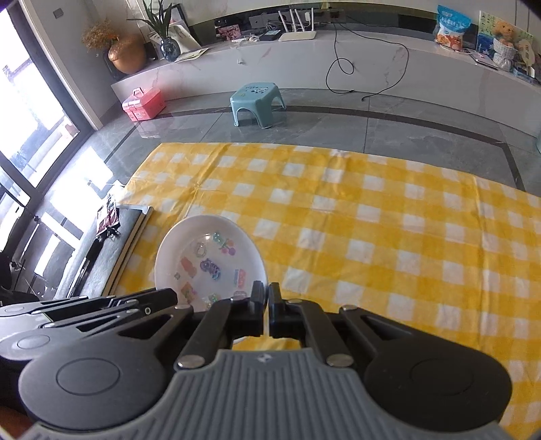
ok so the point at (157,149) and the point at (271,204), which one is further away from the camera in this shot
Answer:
the point at (157,149)
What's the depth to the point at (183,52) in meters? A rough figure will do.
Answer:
1.38 metres
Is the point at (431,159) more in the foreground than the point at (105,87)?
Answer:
yes
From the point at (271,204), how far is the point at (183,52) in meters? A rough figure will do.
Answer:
1.67 metres
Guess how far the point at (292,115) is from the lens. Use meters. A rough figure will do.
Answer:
1.16 metres
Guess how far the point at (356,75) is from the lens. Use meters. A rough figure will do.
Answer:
1.08 metres
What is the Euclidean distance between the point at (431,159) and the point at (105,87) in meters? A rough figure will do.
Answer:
2.51 metres
